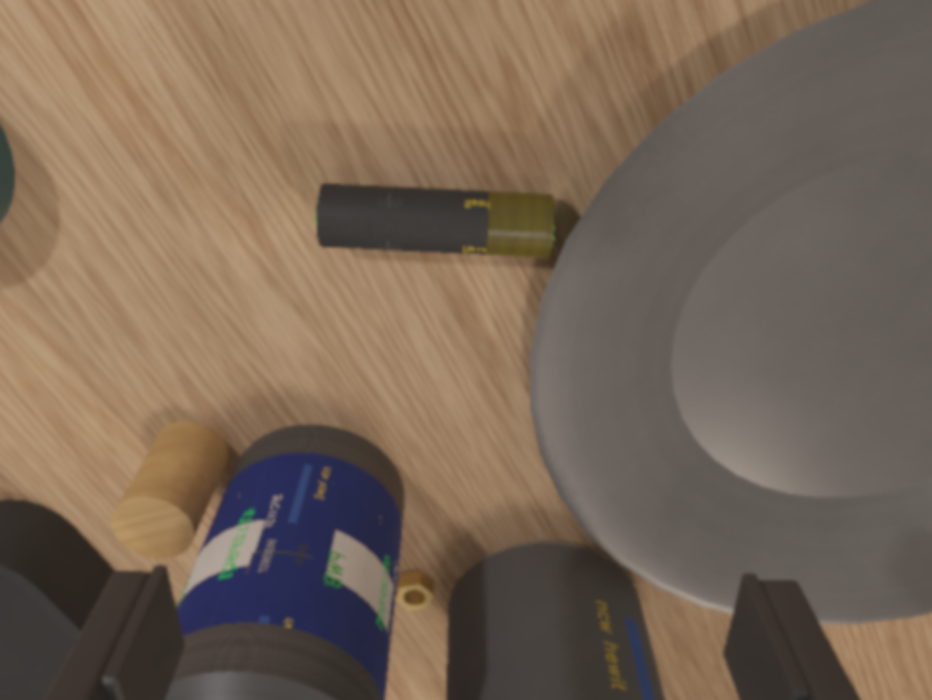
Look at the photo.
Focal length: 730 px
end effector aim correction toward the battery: Left: 0.5 cm, then up: 2.2 cm.
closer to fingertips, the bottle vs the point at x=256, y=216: The bottle.
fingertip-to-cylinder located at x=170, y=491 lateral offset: Left: 8.6 cm.
